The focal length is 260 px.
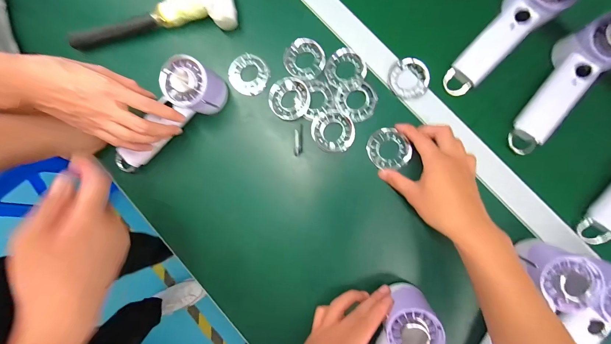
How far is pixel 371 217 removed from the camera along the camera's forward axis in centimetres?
42.5

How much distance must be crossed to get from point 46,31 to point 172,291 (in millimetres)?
968

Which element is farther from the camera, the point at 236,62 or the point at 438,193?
the point at 236,62

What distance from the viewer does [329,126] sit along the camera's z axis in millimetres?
375

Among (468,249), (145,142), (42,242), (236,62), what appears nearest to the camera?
(42,242)

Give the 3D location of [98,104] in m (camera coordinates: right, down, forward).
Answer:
(-0.242, -0.078, 0.300)

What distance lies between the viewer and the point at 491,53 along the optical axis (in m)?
0.355

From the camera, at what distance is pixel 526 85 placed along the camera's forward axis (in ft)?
1.188

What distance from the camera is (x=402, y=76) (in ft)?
1.242

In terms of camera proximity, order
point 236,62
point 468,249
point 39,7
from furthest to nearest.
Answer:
1. point 39,7
2. point 236,62
3. point 468,249

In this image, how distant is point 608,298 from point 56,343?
1.830ft

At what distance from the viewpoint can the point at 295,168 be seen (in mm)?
446

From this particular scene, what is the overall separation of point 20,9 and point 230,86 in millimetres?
391

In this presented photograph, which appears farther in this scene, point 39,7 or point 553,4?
point 39,7

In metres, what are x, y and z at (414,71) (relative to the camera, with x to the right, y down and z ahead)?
(0.160, -0.148, 0.376)

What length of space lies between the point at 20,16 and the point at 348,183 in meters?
0.619

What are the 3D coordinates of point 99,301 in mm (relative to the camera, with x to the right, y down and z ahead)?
(-199, 125, 248)

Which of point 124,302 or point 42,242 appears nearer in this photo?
point 42,242

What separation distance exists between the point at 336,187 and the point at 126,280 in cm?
100.2

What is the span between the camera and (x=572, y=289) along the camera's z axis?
0.290 metres

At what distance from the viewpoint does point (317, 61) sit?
1.255 ft

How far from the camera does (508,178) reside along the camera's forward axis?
362mm

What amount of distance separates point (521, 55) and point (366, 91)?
24.0cm
